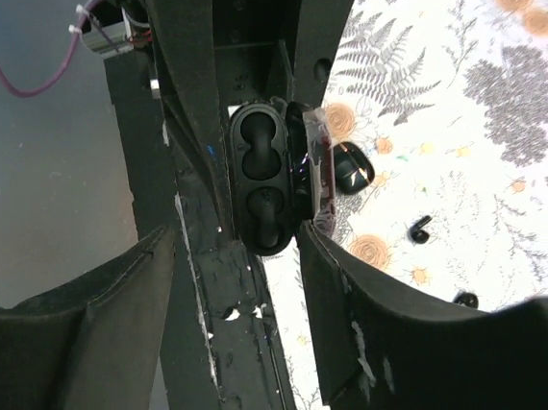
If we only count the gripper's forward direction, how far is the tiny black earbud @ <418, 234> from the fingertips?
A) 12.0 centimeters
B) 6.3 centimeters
A)
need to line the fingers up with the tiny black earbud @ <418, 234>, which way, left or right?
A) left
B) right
B)
